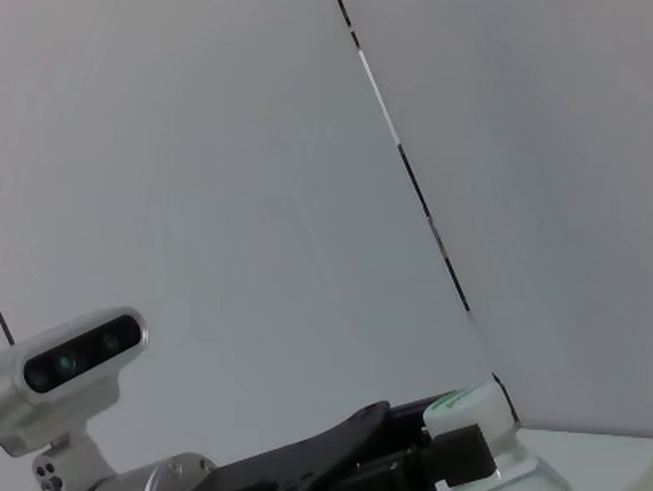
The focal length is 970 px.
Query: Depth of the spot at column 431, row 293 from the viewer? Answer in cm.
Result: 94.4 centimetres
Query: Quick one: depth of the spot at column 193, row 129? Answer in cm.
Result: 87.8 centimetres
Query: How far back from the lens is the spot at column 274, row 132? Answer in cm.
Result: 90.1 centimetres
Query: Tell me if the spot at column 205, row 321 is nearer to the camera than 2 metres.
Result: yes
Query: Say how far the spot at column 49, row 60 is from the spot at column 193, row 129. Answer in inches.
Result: 5.2 inches
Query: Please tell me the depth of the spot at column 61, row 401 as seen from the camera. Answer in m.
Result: 0.444 metres
